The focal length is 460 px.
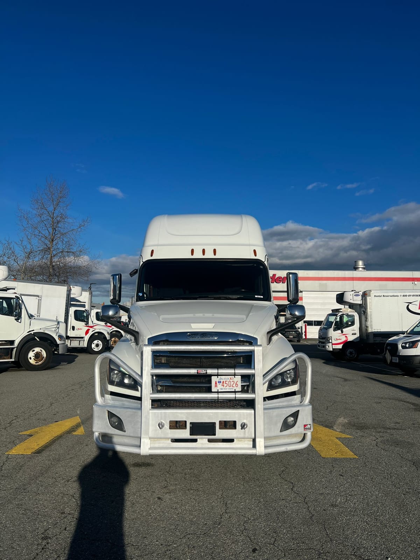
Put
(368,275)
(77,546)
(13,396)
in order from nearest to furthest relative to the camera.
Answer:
(77,546) → (13,396) → (368,275)

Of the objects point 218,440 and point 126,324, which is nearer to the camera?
point 218,440

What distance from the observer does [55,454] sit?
5320mm

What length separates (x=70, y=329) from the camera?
2214 centimetres

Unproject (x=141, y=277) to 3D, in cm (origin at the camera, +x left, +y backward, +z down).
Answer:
(94, -624, -3)

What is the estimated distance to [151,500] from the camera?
4.01 metres

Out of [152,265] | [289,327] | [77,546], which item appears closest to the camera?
[77,546]

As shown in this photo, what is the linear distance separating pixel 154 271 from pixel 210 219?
1.30m

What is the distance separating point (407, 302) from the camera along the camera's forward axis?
21.8 meters

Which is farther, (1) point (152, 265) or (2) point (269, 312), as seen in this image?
(1) point (152, 265)

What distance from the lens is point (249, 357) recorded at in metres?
4.28

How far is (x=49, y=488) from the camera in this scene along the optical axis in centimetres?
424

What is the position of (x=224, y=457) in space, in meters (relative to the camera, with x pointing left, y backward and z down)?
(-0.17, -5.30, 2.07)

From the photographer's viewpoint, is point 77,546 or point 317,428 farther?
point 317,428

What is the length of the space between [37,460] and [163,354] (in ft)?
7.16

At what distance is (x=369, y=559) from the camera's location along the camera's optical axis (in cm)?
304

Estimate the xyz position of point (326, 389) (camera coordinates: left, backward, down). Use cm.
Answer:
(-275, -1074, 258)

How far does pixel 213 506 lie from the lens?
388cm

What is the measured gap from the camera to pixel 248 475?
470 cm

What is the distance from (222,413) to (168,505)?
2.93 ft

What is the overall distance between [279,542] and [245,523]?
37 centimetres

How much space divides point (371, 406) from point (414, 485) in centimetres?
436

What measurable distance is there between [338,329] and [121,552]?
1962 centimetres
